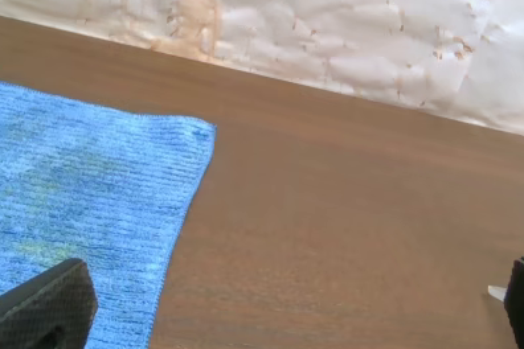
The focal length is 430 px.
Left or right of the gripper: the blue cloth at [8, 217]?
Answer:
left
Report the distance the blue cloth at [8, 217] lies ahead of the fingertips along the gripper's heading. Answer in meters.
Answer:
approx. 0.151 meters
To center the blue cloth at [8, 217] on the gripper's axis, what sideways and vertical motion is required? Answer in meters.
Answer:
left: 0.204 meters, down: 0.112 meters
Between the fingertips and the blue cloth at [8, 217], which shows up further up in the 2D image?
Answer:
the blue cloth at [8, 217]
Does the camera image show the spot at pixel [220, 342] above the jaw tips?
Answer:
no
